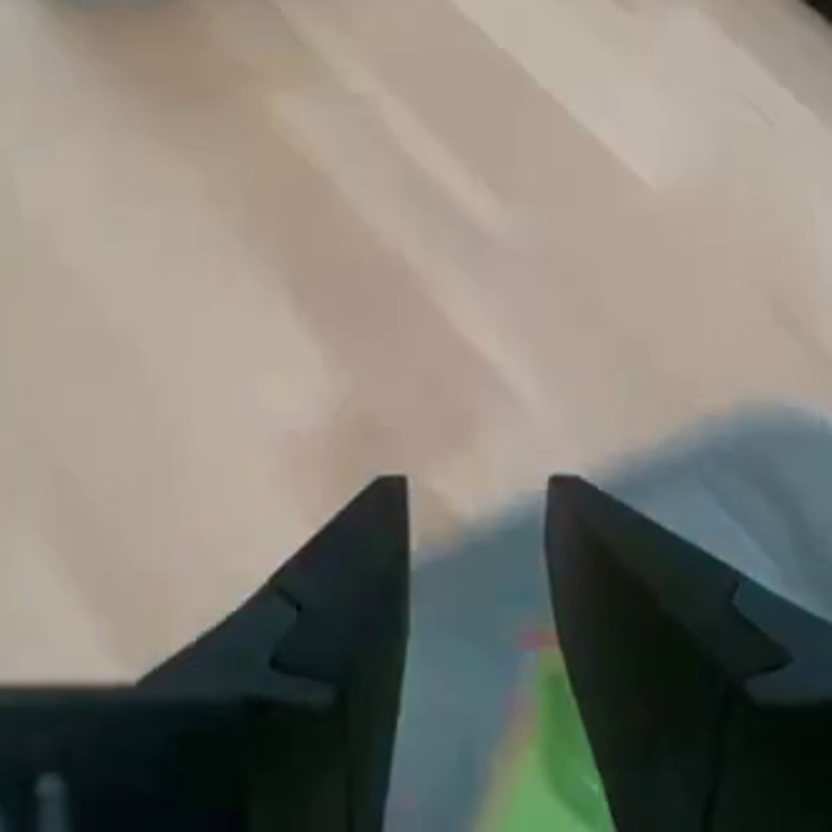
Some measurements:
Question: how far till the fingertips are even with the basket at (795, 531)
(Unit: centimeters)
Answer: For the fingertips to be even with the basket at (795, 531), the arm must advance 14.7 cm.

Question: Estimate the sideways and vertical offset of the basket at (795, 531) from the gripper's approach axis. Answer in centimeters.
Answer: The sideways and vertical offset from the gripper's axis to the basket at (795, 531) is 11.8 cm to the right and 9.1 cm down.

